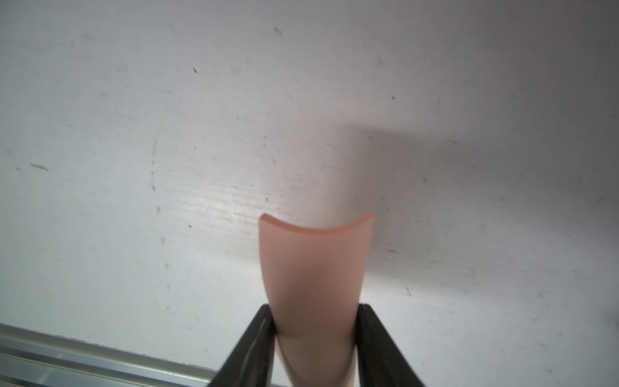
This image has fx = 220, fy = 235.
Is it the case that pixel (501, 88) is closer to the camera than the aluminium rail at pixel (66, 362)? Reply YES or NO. YES
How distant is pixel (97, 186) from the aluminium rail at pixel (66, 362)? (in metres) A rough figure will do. About 0.14 meters
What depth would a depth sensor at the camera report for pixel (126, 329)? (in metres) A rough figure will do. About 0.15 meters
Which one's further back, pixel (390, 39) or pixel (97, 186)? Pixel (97, 186)
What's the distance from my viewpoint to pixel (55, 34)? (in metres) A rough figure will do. About 0.10 meters
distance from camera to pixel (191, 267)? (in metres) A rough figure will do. About 0.13 meters
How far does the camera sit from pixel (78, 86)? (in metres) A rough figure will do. About 0.11 meters
